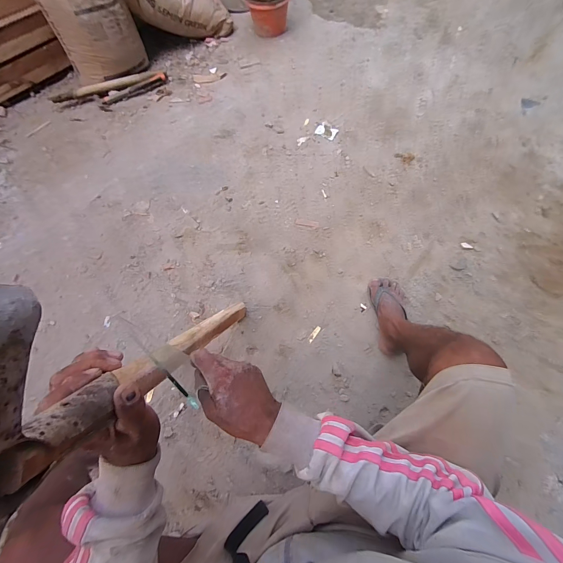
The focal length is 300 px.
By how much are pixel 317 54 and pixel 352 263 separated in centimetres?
124.8

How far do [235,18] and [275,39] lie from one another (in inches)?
12.01

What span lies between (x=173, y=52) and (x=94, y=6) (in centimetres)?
42.3

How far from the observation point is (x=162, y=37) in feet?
5.487

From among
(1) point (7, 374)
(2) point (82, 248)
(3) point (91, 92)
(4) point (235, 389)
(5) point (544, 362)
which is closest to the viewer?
(1) point (7, 374)

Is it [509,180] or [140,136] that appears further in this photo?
[140,136]

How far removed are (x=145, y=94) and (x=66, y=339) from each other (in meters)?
1.225

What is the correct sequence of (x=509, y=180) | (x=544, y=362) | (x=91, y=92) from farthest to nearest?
(x=91, y=92) > (x=509, y=180) > (x=544, y=362)

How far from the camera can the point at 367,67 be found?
4.924ft

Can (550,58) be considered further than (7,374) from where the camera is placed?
Yes

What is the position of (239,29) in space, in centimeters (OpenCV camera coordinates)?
(-22.8, -139.8, 171.7)

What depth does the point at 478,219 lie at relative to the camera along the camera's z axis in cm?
104.5

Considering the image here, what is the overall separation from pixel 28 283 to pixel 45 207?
1.194ft

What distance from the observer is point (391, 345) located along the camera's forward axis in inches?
29.94

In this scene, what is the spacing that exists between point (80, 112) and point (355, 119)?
128.8 cm

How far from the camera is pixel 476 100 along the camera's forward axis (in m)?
1.381

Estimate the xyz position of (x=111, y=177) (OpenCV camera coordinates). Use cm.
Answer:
(-65.2, -39.5, 117.3)

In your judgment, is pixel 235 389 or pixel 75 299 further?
pixel 75 299

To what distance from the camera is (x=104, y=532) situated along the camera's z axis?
29.1cm

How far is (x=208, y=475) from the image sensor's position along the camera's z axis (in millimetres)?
716

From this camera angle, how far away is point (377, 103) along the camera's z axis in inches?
54.31

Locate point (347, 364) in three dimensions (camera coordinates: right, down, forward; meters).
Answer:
(0.189, 0.240, 0.827)

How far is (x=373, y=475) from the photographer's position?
1.077ft
